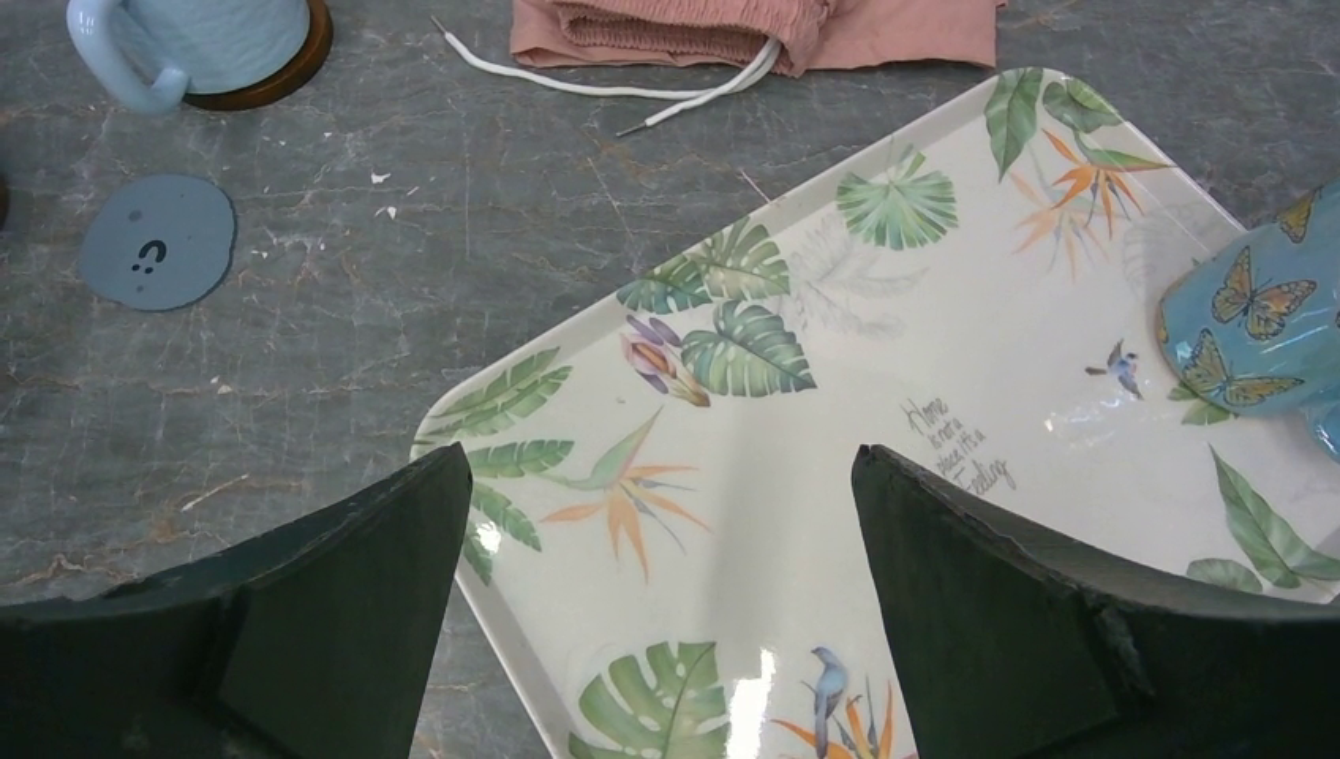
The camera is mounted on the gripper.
### Looking at this photo, what's the depth of the blue coaster?
Options: 37 centimeters | 20 centimeters
37 centimeters

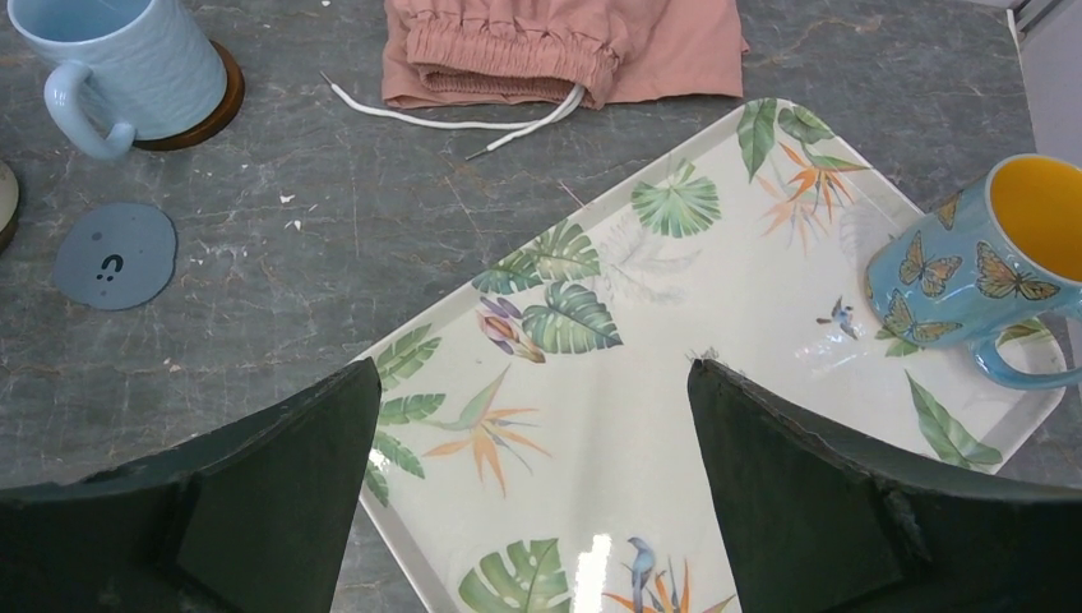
### Looking at this photo, what's the depth of the butterfly cup at 979,271?
Options: 17 centimeters | 58 centimeters | 31 centimeters | 108 centimeters
31 centimeters

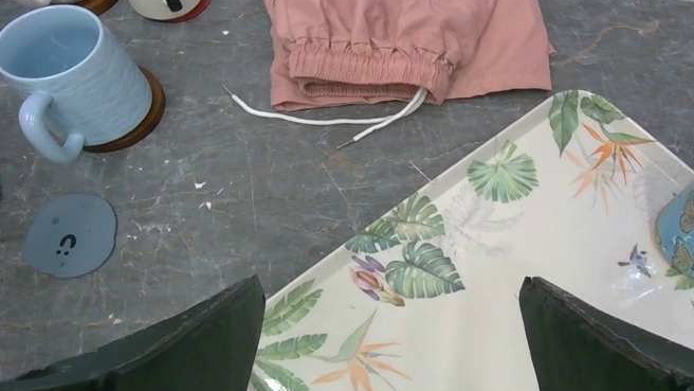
### Looking at this photo, what's the depth of the blue coaster?
Options: 42 centimeters | 69 centimeters | 15 centimeters | 25 centimeters
42 centimeters

